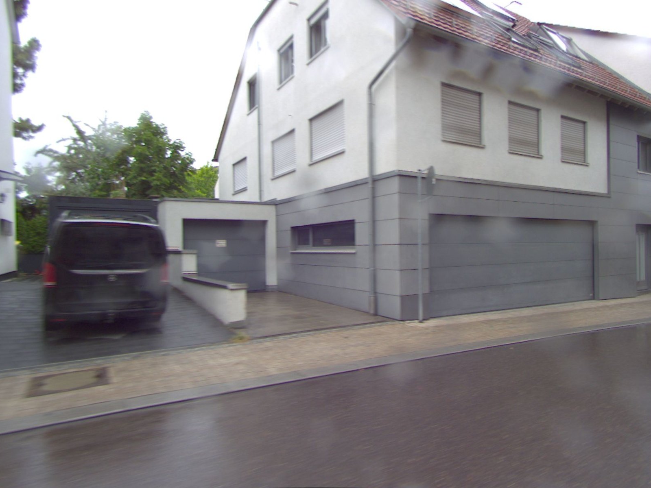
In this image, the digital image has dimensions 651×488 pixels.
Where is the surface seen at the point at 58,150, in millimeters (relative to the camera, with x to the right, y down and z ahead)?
(-11543, -3904, 17201)

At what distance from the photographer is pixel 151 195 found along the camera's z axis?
14489mm

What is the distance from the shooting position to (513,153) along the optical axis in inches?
406

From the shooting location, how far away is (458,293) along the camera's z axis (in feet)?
30.3

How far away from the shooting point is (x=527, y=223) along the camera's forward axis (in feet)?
35.1

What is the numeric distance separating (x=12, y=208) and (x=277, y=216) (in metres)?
8.45

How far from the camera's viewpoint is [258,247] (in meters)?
13.3

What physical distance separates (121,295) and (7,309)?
105 inches

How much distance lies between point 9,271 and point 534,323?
14.3 meters

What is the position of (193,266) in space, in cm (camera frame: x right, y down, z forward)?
(-340, 55, 1025)

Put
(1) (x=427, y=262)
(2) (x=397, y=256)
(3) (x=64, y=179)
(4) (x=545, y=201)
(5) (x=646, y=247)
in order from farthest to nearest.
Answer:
(3) (x=64, y=179) → (5) (x=646, y=247) → (4) (x=545, y=201) → (1) (x=427, y=262) → (2) (x=397, y=256)

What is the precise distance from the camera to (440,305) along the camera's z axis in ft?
29.4

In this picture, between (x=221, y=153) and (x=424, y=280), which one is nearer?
(x=424, y=280)

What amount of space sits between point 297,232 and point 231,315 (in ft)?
17.6

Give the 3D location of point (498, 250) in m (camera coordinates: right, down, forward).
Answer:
(4.31, 0.17, 10.05)

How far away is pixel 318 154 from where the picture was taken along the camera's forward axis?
10904 millimetres

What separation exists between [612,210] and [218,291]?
12.5m

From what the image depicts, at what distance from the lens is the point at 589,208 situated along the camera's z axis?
1217cm

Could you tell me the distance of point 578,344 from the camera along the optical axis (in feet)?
39.0

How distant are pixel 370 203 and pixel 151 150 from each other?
1186cm

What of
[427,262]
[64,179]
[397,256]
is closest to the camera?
[397,256]

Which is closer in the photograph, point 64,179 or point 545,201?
point 545,201

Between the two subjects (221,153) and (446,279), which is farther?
(221,153)
